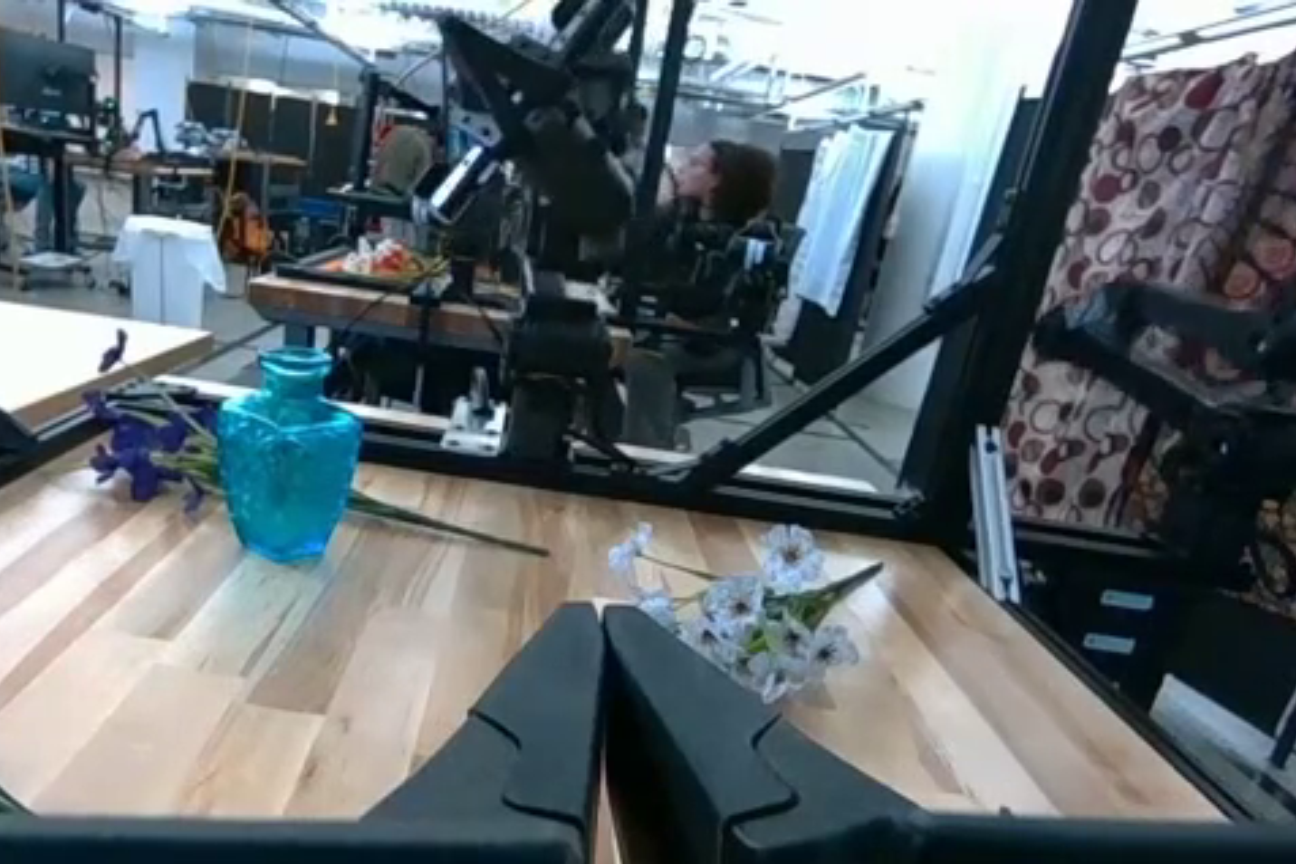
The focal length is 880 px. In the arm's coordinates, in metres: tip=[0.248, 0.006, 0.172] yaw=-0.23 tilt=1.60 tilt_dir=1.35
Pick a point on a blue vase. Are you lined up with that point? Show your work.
Blue vase: pixel (286, 455)
Going straight down, the gripper lands: below the image
Error right in the image ≈ -0.140 m
Error up in the image ≈ 0.395 m
Image right, in the arm's axes = (cos(yaw), sin(yaw)) = (cos(-0.23), sin(-0.23)) = (0.974, -0.228)
Image up, in the arm's axes = (-sin(yaw), cos(yaw)) = (0.228, 0.974)
Move = error right * image right + error up * image up = -0.140 * (0.974, -0.228) + 0.395 * (0.228, 0.974) = (-0.046, 0.417) m
Target = tip + move = (0.248, 0.006) + (-0.046, 0.417) = (0.202, 0.423) m
Length of the move = sqrt((-0.046)^2 + 0.417^2) = 0.420 m
Lined up (within 0.02 m)? 0.420 >= 0.02, so no
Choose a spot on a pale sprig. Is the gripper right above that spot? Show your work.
Pale sprig: pixel (756, 604)
Going straight down, the gripper lands: below the image
Error right in the image ≈ 0.123 m
Error up in the image ≈ 0.312 m
Image right, in the arm's axes = (cos(yaw), sin(yaw)) = (cos(-0.23), sin(-0.23)) = (0.974, -0.228)
Image up, in the arm's axes = (-sin(yaw), cos(yaw)) = (0.228, 0.974)
Move = error right * image right + error up * image up = 0.123 * (0.974, -0.228) + 0.312 * (0.228, 0.974) = (0.191, 0.276) m
Target = tip + move = (0.248, 0.006) + (0.191, 0.276) = (0.439, 0.282) m
Length of the move = sqrt(0.191^2 + 0.276^2) = 0.336 m
Lined up (within 0.02 m)? 0.336 >= 0.02, so no
